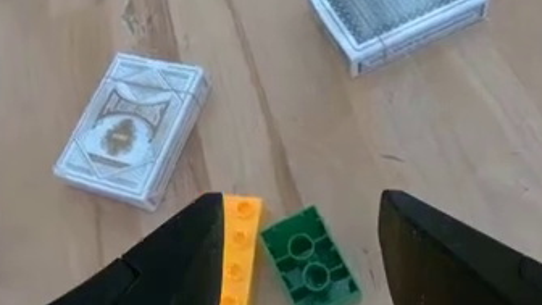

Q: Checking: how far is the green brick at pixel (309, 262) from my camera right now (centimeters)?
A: 25.6 cm
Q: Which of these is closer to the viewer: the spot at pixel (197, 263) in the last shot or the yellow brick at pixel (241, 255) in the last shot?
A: The spot at pixel (197, 263) in the last shot
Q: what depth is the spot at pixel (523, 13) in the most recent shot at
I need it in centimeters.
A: 31.8 cm
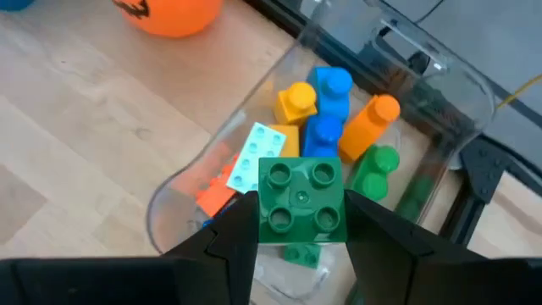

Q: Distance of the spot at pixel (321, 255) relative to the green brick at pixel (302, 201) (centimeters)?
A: 19.2 cm
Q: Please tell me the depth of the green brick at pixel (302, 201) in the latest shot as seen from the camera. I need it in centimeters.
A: 10.0 cm
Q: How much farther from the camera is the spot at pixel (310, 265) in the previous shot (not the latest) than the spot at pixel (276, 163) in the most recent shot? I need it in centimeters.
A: 14.9 cm
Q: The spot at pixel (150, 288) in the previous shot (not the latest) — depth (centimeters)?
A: 6.5 cm
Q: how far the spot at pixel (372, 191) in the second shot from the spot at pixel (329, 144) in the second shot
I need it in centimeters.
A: 6.0 cm
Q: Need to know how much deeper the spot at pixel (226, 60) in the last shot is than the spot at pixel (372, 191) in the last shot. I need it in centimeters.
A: 5.5 cm
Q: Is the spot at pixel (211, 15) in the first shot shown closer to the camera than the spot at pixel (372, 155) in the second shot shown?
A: No
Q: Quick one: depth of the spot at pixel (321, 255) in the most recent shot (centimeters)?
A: 27.0 cm
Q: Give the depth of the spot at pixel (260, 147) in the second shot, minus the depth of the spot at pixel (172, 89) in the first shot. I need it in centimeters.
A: -7.2 cm
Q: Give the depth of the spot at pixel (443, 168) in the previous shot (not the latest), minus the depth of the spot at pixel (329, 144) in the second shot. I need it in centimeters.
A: 3.9 cm
